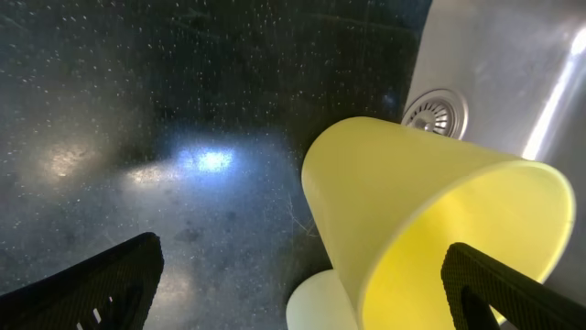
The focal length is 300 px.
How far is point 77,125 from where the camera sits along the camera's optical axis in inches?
4.64

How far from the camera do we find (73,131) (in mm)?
118

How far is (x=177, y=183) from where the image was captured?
0.14 metres

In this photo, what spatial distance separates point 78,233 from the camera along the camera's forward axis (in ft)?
0.44

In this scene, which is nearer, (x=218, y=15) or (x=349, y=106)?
(x=218, y=15)

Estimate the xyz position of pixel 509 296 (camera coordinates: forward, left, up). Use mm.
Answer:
(69, -52, -31)

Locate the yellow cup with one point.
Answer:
(439, 211)

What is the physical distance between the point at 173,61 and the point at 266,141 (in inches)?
2.15

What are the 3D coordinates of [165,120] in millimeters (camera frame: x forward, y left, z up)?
(129, 53, 20)

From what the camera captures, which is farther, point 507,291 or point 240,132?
point 240,132

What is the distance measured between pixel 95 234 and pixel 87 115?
0.06 metres

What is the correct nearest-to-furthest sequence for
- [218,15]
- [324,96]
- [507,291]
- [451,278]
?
[507,291] → [451,278] → [218,15] → [324,96]

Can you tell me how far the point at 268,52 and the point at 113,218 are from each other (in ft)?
0.34

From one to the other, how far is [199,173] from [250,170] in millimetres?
25

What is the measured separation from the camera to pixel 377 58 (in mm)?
150

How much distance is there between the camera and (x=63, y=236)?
0.435 ft

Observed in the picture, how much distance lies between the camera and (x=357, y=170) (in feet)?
0.36

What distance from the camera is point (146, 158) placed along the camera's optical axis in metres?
0.13
